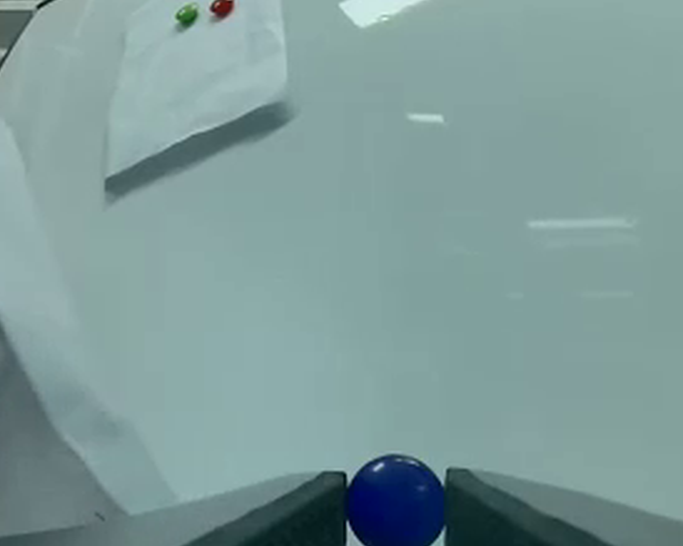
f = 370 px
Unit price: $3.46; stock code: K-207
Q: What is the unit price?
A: $3.46
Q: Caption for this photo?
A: A gripper holds a shiny blue ball, with small green and red objects farther away.
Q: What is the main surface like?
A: Smooth, glossy and pale
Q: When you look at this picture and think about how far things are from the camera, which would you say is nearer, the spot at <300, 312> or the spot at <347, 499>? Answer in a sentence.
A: Checking the spot at <300, 312> against the spot at <347, 499>, the one with less depth is the spot at <347, 499>.
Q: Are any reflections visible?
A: Yes, bright reflections of light are visible.
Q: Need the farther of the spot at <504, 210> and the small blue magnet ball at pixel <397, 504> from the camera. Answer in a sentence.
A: From the camera's viewpoint, the farther of the spot at <504, 210> and the small blue magnet ball at pixel <397, 504> is the spot at <504, 210>.
